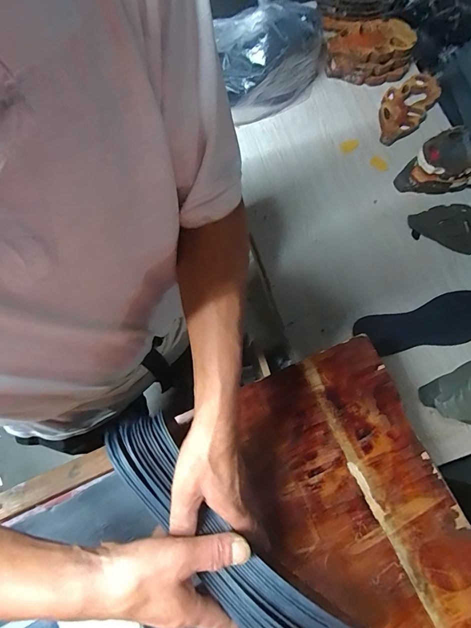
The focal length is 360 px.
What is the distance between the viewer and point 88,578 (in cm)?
27.6

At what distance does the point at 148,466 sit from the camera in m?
0.379

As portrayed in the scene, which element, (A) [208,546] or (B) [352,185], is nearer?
(A) [208,546]

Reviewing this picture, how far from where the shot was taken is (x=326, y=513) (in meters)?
0.506

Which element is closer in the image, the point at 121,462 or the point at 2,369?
the point at 2,369

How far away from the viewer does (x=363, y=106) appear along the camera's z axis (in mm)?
897

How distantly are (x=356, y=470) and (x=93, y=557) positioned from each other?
0.373m

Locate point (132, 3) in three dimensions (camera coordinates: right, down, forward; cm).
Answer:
(-5.9, -17.8, 20.4)

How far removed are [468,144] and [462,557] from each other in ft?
2.617

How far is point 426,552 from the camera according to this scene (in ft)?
1.621

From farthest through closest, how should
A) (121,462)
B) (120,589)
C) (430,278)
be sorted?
1. (430,278)
2. (121,462)
3. (120,589)

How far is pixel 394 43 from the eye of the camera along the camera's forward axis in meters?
0.868

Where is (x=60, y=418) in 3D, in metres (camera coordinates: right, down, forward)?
(-0.267, 0.159, 0.545)

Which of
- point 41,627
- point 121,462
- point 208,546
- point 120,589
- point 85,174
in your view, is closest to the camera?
point 85,174

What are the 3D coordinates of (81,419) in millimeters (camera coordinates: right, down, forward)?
(-246, 169, 570)

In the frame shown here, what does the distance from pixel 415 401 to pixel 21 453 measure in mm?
1387

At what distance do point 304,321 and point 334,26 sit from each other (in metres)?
0.802

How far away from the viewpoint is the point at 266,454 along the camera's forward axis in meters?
0.527

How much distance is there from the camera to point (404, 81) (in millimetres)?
907

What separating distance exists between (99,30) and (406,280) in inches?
29.03

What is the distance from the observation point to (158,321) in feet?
1.517

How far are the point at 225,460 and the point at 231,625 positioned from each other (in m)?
0.152

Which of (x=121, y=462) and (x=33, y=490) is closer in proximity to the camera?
(x=121, y=462)
